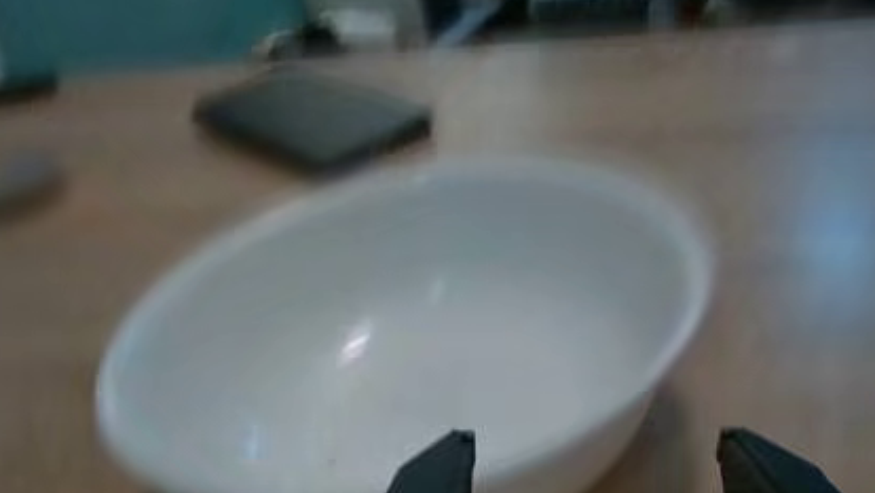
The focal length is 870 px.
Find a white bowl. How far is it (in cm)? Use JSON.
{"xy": [404, 309], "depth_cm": 27.6}
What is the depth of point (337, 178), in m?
0.42
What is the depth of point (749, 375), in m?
0.24
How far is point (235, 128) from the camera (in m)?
0.48
